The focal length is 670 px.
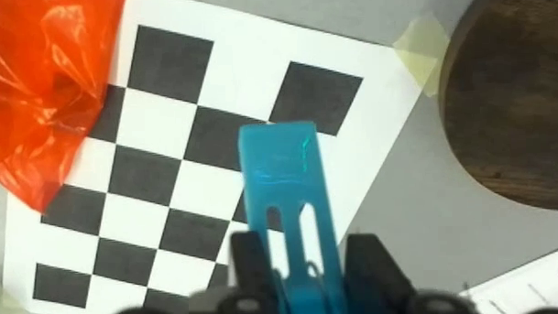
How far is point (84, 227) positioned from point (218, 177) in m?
0.103

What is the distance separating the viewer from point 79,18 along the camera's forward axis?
0.327m

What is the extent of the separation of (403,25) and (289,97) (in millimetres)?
68

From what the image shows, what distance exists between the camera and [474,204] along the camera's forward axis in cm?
42.1

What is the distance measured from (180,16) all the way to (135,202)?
0.441 ft

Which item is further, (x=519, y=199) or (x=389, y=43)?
(x=519, y=199)

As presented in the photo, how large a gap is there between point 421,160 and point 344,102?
6.1cm

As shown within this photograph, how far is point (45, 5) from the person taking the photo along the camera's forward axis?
318 mm

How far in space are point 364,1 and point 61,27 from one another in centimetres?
14.9

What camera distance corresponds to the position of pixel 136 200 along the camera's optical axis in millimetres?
420

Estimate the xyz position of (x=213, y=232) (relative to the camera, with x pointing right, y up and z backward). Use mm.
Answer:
(-43, -50, -438)

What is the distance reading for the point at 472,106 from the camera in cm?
36.0

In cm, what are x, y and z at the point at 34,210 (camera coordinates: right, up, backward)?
(-16.2, -3.5, -42.6)

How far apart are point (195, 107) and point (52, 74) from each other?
8.1 cm

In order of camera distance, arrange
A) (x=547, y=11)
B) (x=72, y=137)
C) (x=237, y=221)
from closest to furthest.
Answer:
1. (x=547, y=11)
2. (x=72, y=137)
3. (x=237, y=221)

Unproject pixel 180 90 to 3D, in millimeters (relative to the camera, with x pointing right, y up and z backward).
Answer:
(-55, 37, -371)

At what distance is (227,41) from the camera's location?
352 mm

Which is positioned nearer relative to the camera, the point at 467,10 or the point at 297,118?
the point at 467,10

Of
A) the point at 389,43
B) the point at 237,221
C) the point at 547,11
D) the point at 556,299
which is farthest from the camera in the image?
the point at 556,299

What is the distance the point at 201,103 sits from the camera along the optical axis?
0.376m

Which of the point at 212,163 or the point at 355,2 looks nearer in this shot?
the point at 355,2

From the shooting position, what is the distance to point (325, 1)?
13.39 inches

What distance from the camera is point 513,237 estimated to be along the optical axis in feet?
1.438
